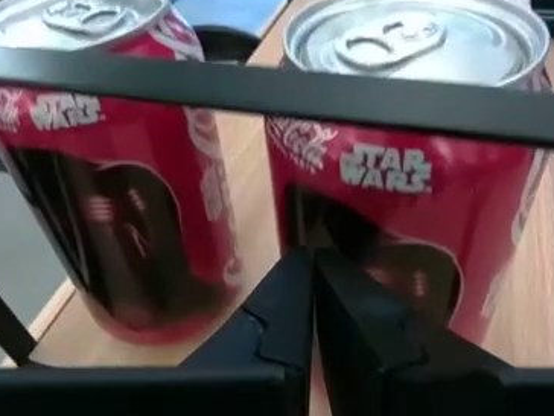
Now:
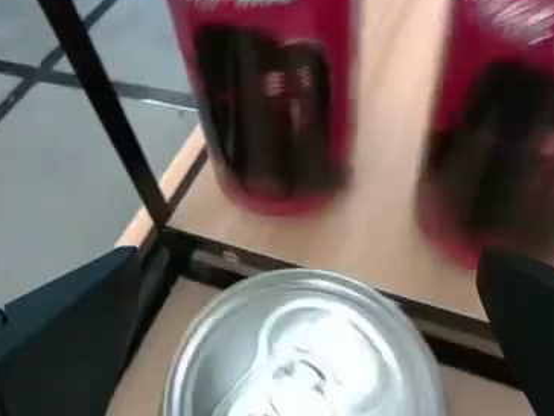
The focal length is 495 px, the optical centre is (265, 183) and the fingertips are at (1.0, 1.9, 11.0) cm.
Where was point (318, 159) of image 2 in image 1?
[187, 282]
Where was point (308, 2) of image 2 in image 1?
[117, 123]
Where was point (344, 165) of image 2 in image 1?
[221, 286]
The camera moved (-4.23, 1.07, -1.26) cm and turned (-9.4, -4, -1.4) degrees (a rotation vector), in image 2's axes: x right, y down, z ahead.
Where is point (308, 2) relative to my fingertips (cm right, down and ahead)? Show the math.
Same point in image 1: (117, 123)
Lens distortion: small
Corrected for the turn = (117, 123) rotated by (9.4, 4, 1.4) degrees = (152, 37)
Shift in x = 152 - 308 = -156 px
Pixels from centre = 152 - 265 = -113 px
Depth = (focal length * move right - pixels from centre * move ahead) / shift = (495 * (-4.23) - (-113) * (-1.26)) / (-156) = (-2093.85 - 142.38) / (-156) = -2236.23 / (-156) = 14.3 cm
Right of the camera = (x - centre x) * depth / focal length = (308 - 265) * 14.3 / 495 = 1.2 cm
Down from the camera = (y - centre y) * depth / focal length = (2 - 183) * 14.3 / 495 = -5.2 cm
Offset = (right, down, depth) - fingertips = (1.2, -5.2, 14.3) - (1.0, 1.9, 11.0) = (0.2, -7.1, 3.3) cm
Between the fingers? no
